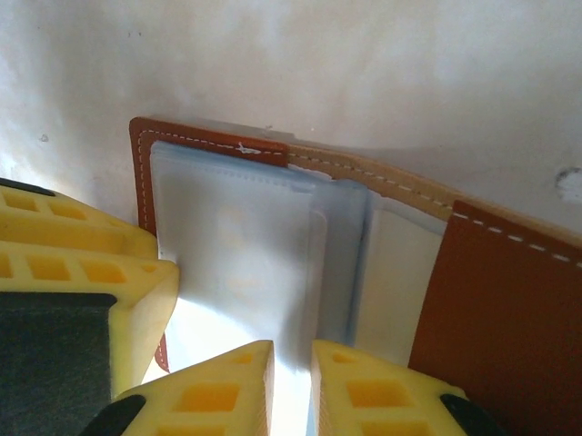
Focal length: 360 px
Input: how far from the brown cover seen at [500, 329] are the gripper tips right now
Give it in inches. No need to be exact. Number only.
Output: 2
